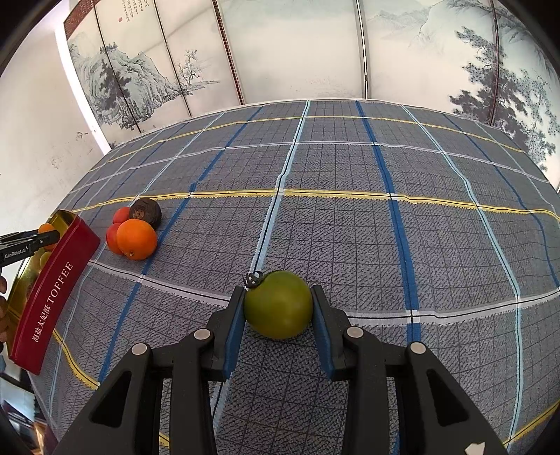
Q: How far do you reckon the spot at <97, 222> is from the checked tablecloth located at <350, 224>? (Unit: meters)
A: 0.35 m
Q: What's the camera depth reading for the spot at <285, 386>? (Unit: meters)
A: 0.10 m
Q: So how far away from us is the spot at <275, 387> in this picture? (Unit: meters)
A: 0.10 m
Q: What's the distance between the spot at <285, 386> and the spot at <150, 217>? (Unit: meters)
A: 0.19 m
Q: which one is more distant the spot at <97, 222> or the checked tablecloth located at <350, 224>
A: the spot at <97, 222>
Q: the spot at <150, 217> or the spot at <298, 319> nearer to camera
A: the spot at <298, 319>
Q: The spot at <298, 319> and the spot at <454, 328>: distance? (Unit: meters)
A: 0.10 m
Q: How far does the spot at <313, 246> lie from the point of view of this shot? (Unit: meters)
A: 0.15 m
